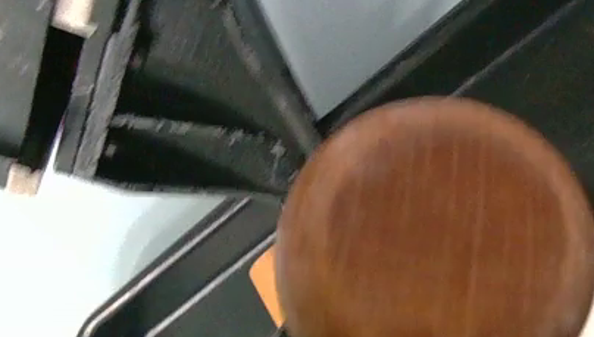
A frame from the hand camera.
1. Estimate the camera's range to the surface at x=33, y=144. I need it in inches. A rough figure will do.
Estimated at 7 inches.
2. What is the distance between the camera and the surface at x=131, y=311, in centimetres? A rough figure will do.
26 centimetres or so.
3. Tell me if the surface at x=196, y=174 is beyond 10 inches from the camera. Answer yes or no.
no
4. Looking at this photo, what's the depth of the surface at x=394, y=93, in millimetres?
Somewhere near 203 millimetres.
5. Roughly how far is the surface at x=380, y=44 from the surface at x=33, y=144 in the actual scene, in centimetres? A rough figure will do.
Roughly 12 centimetres.
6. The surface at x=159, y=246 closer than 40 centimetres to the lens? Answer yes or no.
yes
